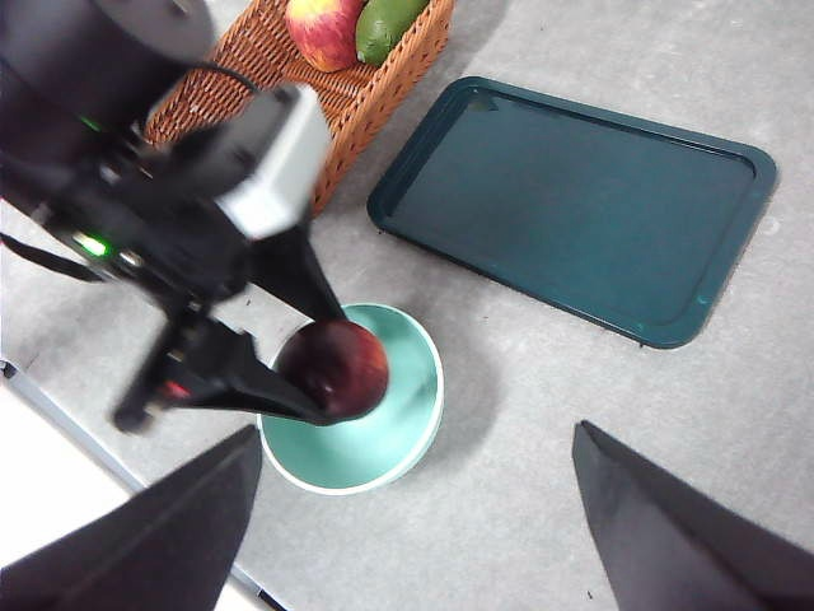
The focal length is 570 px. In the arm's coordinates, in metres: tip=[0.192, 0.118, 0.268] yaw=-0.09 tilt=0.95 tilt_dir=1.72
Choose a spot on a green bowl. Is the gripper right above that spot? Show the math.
Green bowl: at (358, 455)
Spot straight below the gripper: (551, 569)
Gap right in the image ≈ -0.117 m
Gap up in the image ≈ 0.071 m
Image right, in the arm's axes = (cos(yaw), sin(yaw)) = (cos(-0.09), sin(-0.09)) = (0.996, -0.090)
Image up, in the arm's axes = (-sin(yaw), cos(yaw)) = (0.090, 0.996)
Move = gap right × image right + gap up × image up = -0.117 × (0.996, -0.090) + 0.071 × (0.090, 0.996) = (-0.110, 0.081) m
New position = tip + move = (0.192, 0.118) + (-0.110, 0.081) = (0.082, 0.199) m
Distance to move = √((-0.110)² + 0.081²) = 0.137 m
Lined up (within 0.02 m)? 0.137 ≥ 0.02, so no
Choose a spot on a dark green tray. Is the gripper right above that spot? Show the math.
Dark green tray: at (614, 217)
Spot straight below the gripper: (551, 569)
Gap right in the image ≈ 0.072 m
Gap up in the image ≈ 0.225 m
Image right, in the arm's axes = (cos(yaw), sin(yaw)) = (cos(-0.09), sin(-0.09)) = (0.996, -0.090)
Image up, in the arm's axes = (-sin(yaw), cos(yaw)) = (0.090, 0.996)
Move = gap right × image right + gap up × image up = 0.072 × (0.996, -0.090) + 0.225 × (0.090, 0.996) = (0.092, 0.218) m
New position = tip + move = (0.192, 0.118) + (0.092, 0.218) = (0.284, 0.336) m
Distance to move = √(0.092² + 0.218²) = 0.237 m
Lined up (within 0.02 m)? 0.237 ≥ 0.02, so no
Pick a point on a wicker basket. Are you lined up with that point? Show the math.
Wicker basket: at (360, 96)
Spot straight below the gripper: (551, 569)
Gap right in the image ≈ -0.099 m
Gap up in the image ≈ 0.330 m
Image right, in the arm's axes = (cos(yaw), sin(yaw)) = (cos(-0.09), sin(-0.09)) = (0.996, -0.090)
Image up, in the arm's axes = (-sin(yaw), cos(yaw)) = (0.090, 0.996)
Move = gap right × image right + gap up × image up = -0.099 × (0.996, -0.090) + 0.330 × (0.090, 0.996) = (-0.069, 0.338) m
New position = tip + move = (0.192, 0.118) + (-0.069, 0.338) = (0.123, 0.456) m
Distance to move = √((-0.069)² + 0.338²) = 0.345 m
Lined up (within 0.02 m)? 0.345 ≥ 0.02, so no
